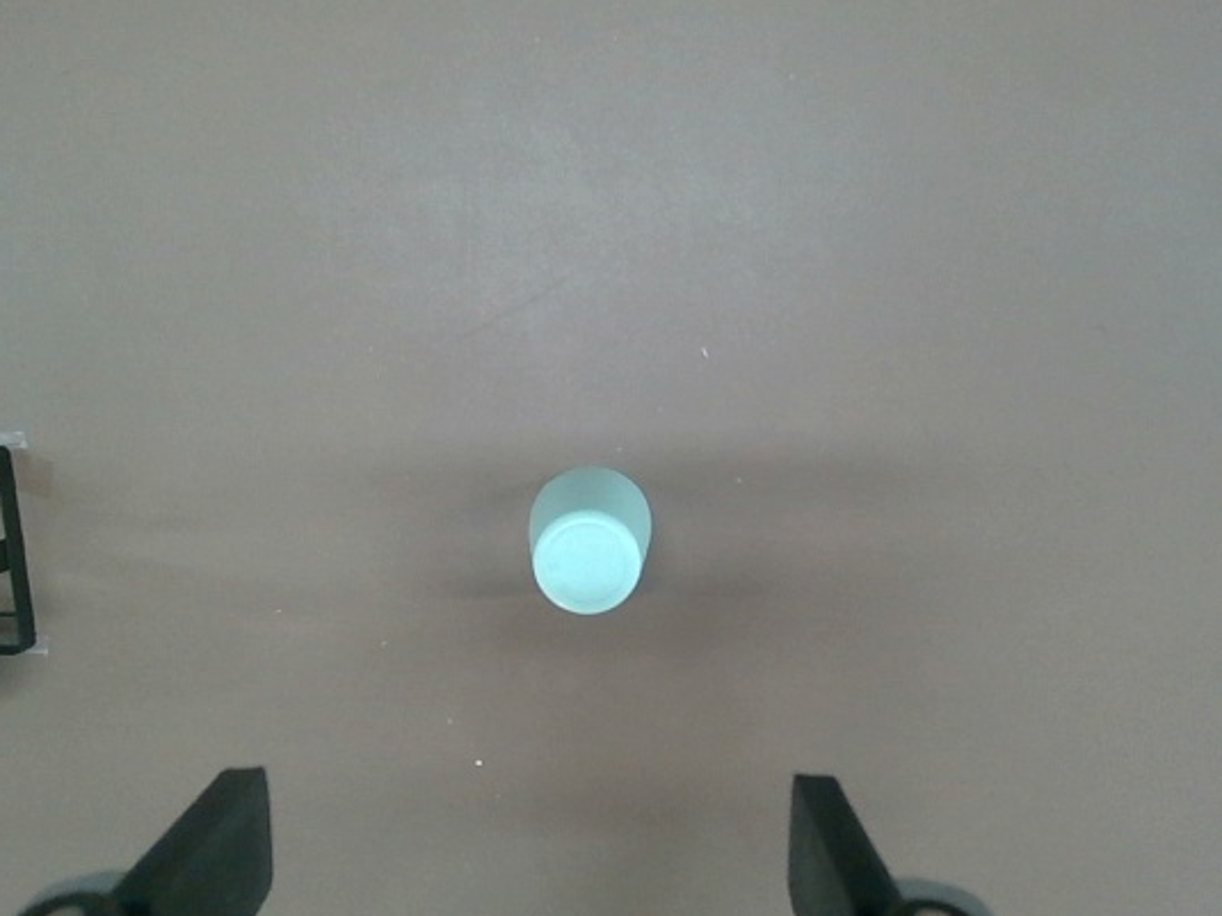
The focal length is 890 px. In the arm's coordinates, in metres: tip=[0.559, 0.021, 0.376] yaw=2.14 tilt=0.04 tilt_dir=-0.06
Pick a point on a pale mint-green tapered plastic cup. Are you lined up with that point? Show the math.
Pale mint-green tapered plastic cup: at (588, 515)
Going straight down, the gripper lands at: (583, 502)
Offset right in the picture ≈ 0.002 m
Offset up in the picture ≈ -0.004 m
Picture right, in the arm's axes = (cos(yaw), sin(yaw)) = (cos(2.14), sin(2.14)) = (-0.539, 0.842)
Picture up, in the arm's axes = (-sin(yaw), cos(yaw)) = (-0.842, -0.539)
Move = offset right × picture right + offset up × picture up = 0.002 × (-0.539, 0.842) + (-0.004) × (-0.842, -0.539) = (0.002, 0.004) m
New position = tip + move = (0.559, 0.021) + (0.002, 0.004) = (0.561, 0.025) m
Distance to move = √(0.002² + 0.004²) = 0.004 m
Lined up (within 0.02 m)? 0.004 < 0.02, so yes
